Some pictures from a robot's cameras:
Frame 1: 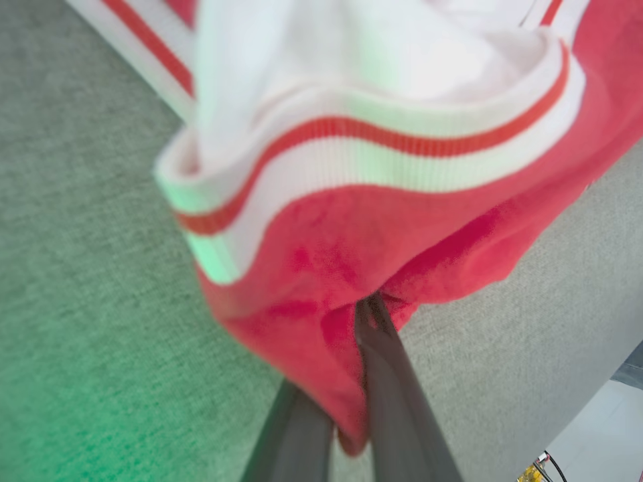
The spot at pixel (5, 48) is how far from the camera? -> 70 mm.
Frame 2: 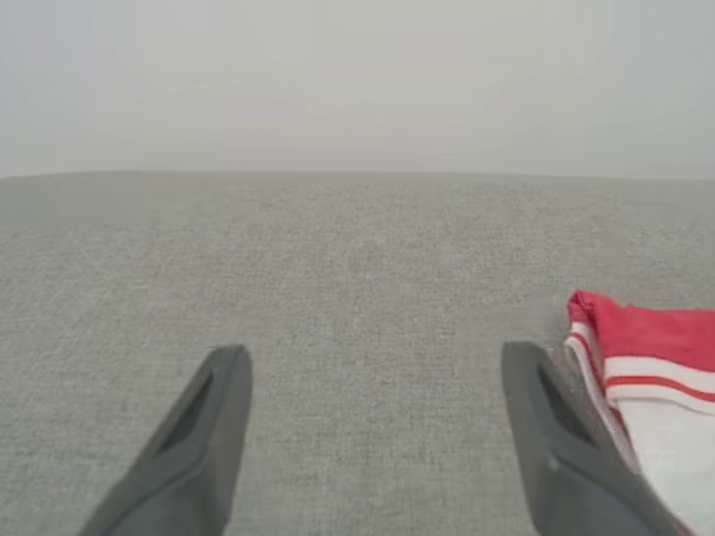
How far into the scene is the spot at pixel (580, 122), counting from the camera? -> 584 mm.
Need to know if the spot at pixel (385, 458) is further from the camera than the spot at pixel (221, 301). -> No.
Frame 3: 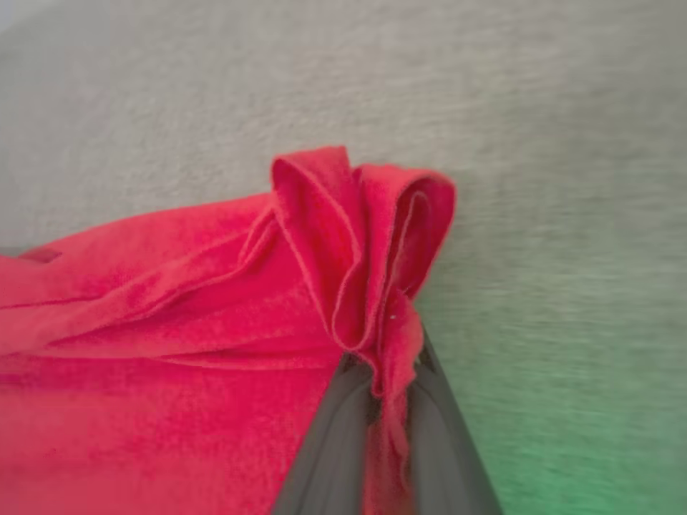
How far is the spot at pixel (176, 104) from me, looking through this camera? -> 180 mm.
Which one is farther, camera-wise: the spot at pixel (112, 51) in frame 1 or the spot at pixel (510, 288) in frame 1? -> The spot at pixel (510, 288) in frame 1.
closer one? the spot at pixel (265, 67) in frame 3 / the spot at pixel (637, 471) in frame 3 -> The spot at pixel (637, 471) in frame 3.
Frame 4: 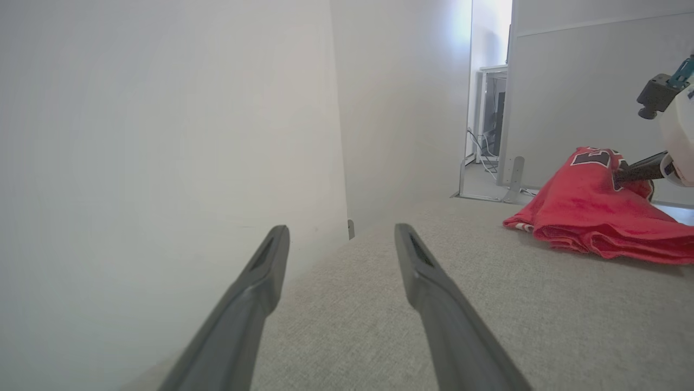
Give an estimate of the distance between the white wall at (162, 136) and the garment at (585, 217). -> 487 mm.
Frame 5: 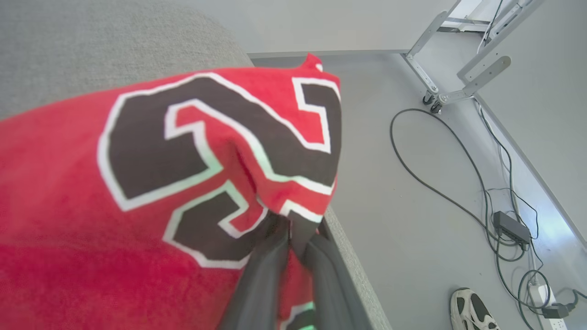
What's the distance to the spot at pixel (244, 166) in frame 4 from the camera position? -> 396 mm.
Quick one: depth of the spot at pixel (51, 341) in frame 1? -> 79 mm.
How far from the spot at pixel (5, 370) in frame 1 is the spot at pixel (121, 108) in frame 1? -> 64 mm.
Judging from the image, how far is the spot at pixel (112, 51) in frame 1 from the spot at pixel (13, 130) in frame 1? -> 27 mm.
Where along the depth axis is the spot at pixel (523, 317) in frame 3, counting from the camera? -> 98 mm.
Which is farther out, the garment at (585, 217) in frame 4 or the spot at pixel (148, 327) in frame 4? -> The spot at pixel (148, 327) in frame 4.
